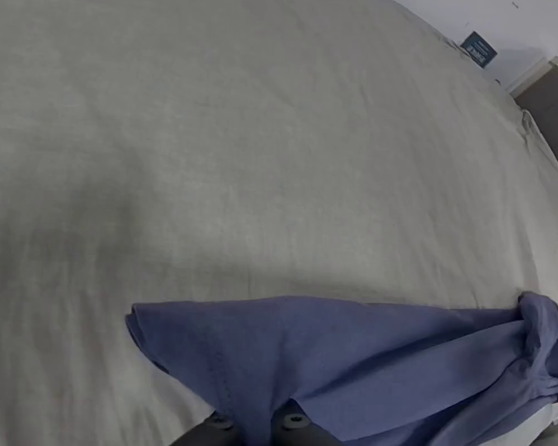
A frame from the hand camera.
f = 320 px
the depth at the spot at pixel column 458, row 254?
34.1 cm
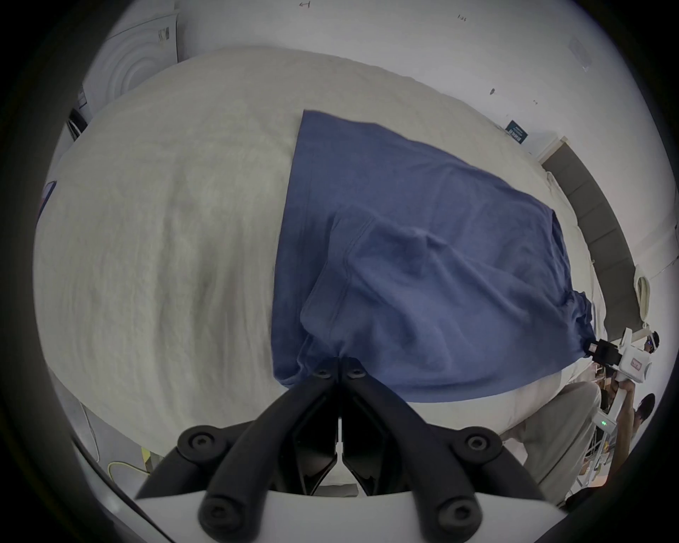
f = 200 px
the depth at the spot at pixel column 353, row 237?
15.9 cm
